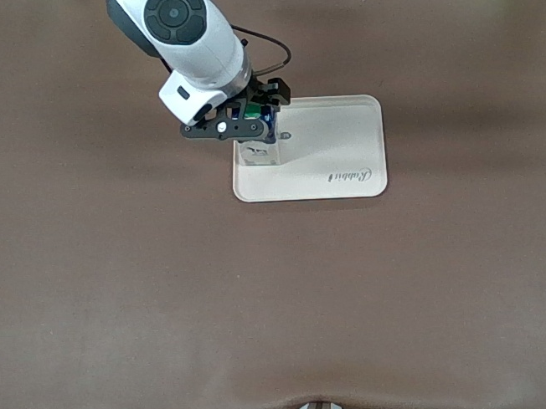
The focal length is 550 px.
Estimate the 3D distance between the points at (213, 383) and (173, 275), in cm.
20.8
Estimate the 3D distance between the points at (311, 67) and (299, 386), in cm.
63.6
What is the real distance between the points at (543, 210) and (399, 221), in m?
0.284
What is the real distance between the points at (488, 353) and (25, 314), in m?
0.852
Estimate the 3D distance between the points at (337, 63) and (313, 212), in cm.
33.6
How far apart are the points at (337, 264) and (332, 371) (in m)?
0.189
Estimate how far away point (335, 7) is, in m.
1.237
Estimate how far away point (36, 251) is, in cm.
106.7
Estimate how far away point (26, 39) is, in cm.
123.8
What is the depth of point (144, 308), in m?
1.027
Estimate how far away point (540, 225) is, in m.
1.065
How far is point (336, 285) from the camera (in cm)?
103.3
